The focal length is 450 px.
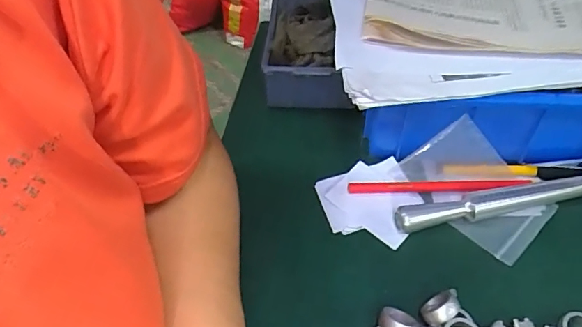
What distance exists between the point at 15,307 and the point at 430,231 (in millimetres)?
298

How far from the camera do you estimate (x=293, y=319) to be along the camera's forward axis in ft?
1.05

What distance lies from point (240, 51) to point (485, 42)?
5.767 feet

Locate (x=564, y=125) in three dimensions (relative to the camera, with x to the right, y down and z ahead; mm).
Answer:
(223, -31, 360)

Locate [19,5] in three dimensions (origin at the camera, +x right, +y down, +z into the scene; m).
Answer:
(-0.088, -0.051, 0.150)

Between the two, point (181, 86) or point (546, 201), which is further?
point (546, 201)

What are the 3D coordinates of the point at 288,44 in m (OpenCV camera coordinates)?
(-0.002, -0.120, 0.458)

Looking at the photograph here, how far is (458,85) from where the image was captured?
1.141 feet

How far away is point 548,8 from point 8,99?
405mm

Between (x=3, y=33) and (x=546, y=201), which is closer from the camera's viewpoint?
(x=3, y=33)

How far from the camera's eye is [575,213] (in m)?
0.37

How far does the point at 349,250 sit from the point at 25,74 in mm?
263

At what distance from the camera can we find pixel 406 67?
1.203 ft

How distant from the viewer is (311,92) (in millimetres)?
447

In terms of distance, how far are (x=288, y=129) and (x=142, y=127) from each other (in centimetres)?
27.1

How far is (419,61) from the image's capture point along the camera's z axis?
1.221 feet

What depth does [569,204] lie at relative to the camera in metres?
0.37

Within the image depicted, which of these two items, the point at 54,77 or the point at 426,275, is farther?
the point at 426,275

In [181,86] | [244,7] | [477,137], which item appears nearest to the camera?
[181,86]

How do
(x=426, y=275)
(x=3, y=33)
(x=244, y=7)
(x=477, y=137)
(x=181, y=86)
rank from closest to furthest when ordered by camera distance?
(x=3, y=33), (x=181, y=86), (x=426, y=275), (x=477, y=137), (x=244, y=7)

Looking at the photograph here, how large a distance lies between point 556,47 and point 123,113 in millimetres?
329

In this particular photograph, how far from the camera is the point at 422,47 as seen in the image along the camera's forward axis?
0.38m

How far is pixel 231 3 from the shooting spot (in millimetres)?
1984
